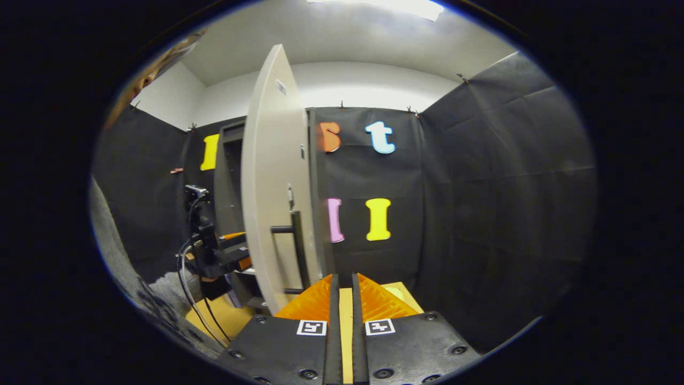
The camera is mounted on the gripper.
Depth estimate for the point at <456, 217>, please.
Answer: About 78.0 centimetres.
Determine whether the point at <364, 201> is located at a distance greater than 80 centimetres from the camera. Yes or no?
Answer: Yes.
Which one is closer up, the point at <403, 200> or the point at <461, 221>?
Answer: The point at <461, 221>.
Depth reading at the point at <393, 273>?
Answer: About 101.4 centimetres.
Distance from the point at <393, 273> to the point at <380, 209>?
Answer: About 51.1 centimetres.
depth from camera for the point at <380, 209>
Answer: About 102.2 centimetres.
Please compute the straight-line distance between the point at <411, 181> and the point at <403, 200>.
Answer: About 15.4 centimetres.
